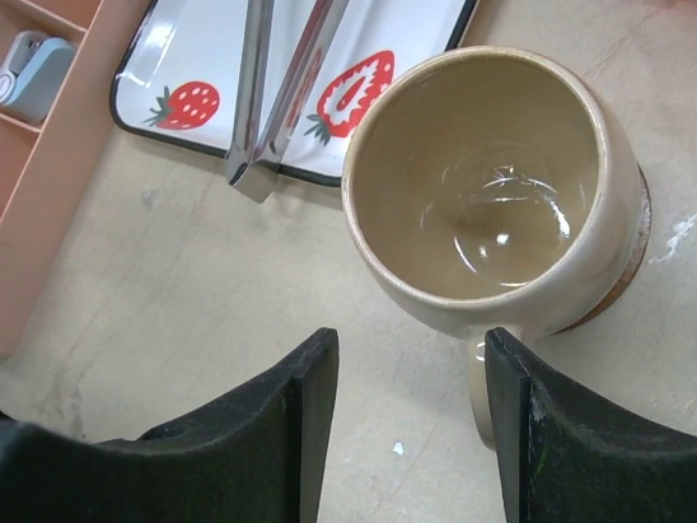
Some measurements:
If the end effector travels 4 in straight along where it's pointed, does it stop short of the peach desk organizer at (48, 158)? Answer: Yes.
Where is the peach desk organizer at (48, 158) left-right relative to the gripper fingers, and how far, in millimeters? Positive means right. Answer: -260
